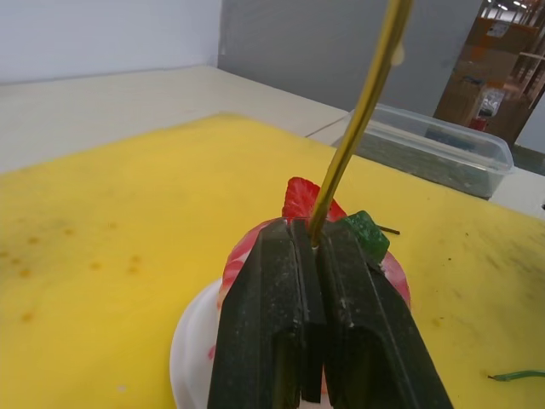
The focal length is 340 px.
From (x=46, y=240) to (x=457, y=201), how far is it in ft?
1.29

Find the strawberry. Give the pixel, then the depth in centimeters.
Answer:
[301, 198], 14.2 centimeters

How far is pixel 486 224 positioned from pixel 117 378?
1.143ft

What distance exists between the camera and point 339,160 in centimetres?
7.3

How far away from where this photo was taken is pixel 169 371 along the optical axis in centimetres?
15.4

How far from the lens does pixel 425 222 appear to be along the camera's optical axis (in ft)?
1.06

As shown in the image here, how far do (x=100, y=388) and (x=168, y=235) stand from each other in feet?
0.38

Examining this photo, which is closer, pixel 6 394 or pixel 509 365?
pixel 6 394

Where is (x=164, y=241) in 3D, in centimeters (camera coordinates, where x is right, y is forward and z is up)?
(-8.0, 24.2, -2.6)

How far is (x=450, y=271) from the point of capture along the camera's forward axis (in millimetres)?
267

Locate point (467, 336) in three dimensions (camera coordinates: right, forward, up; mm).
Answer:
(123, 214, -84)

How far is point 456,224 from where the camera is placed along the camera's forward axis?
0.33 meters

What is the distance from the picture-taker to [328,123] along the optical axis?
23.18 inches

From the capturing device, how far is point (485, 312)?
23.5 centimetres

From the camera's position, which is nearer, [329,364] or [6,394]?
[329,364]

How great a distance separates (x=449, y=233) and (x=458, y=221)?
0.03 m

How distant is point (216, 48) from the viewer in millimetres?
847
